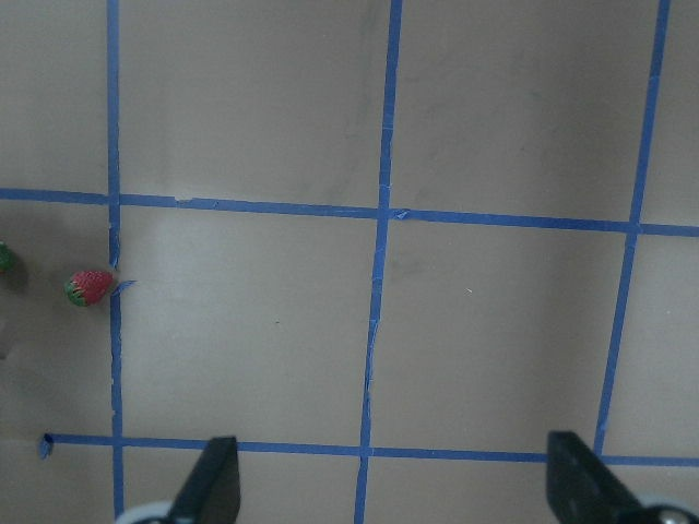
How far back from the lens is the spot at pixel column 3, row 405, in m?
~0.481 metres.
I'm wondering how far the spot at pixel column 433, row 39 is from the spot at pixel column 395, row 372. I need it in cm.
~30.7 centimetres.
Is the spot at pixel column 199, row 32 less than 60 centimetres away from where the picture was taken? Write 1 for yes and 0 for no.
1
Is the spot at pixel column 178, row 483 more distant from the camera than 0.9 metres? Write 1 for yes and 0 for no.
0
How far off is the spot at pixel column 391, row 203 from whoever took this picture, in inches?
~18.3 inches.
